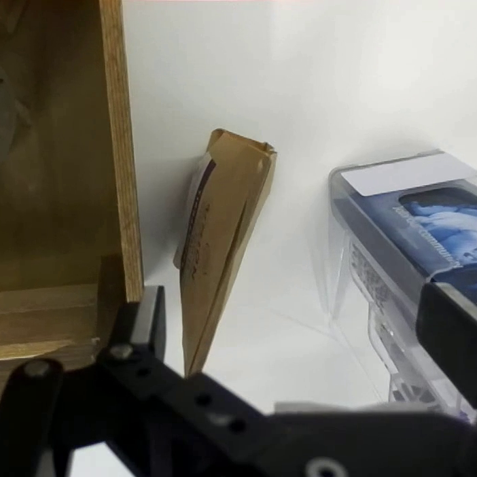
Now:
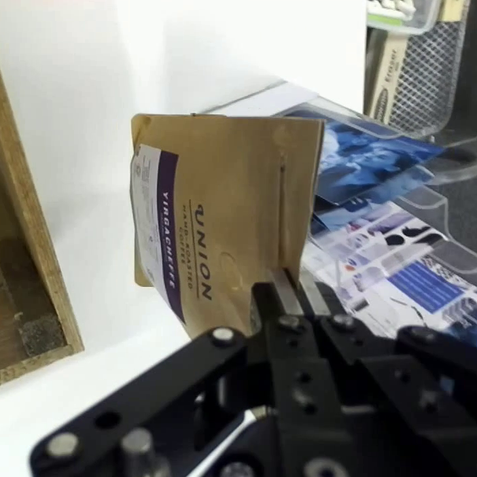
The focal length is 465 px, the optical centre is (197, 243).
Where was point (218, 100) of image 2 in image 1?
[358, 159]
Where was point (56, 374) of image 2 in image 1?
hidden
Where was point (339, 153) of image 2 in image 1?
out of view
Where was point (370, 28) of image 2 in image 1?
out of view
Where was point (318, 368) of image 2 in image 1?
on the gripper
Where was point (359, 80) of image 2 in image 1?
out of view
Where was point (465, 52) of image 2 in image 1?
out of view
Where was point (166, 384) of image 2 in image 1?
on the gripper
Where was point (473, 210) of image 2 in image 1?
out of view
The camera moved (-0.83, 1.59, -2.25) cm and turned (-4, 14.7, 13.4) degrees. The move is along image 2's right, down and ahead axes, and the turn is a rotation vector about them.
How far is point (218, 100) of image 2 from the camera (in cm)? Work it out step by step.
Same point in image 1: (358, 159)
Lens distortion: small
Corrected for the turn = (358, 159) rotated by (4, -14.7, -13.4) degrees = (209, 109)
Parallax in x = 209 - 218 = -9 px, too small to triangulate
Depth: about 43.1 cm
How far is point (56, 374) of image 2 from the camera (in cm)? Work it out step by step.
Same point in image 1: hidden, so can't triangulate
Depth: about 45.4 cm
